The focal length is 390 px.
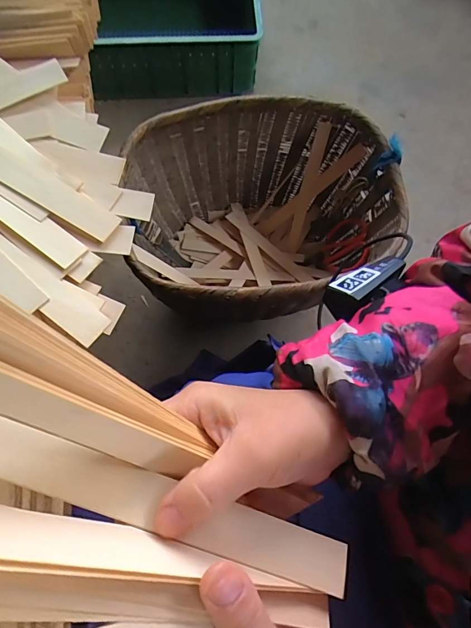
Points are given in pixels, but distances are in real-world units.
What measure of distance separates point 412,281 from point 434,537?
0.628 feet

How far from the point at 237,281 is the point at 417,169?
48.6cm

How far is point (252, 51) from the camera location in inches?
32.16

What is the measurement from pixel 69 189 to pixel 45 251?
0.054 m

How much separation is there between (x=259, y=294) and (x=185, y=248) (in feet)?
1.026

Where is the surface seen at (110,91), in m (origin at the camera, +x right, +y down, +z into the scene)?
(-0.299, -0.535, 0.939)

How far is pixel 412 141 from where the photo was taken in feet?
2.846

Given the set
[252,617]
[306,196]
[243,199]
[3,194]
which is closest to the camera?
[252,617]

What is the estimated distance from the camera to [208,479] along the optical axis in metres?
0.171

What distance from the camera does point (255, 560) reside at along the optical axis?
7.34 inches

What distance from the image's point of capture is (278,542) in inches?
7.60

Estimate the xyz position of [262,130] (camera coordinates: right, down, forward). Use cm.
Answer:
(4.3, -30.1, 64.0)

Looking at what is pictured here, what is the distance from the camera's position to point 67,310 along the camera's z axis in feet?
0.856

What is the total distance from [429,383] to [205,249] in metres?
0.593

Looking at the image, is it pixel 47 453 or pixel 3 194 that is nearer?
pixel 47 453

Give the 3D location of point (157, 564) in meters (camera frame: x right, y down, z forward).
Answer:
(-0.033, 0.106, 0.165)

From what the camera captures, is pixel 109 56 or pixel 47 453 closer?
pixel 47 453

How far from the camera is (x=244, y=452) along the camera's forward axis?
0.574 feet

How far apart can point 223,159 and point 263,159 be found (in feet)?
0.237

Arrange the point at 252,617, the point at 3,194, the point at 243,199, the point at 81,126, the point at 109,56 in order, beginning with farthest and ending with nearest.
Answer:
the point at 109,56, the point at 243,199, the point at 81,126, the point at 3,194, the point at 252,617

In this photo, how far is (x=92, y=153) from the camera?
0.307 m

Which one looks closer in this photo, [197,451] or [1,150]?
[197,451]

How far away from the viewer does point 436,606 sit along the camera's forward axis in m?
0.282
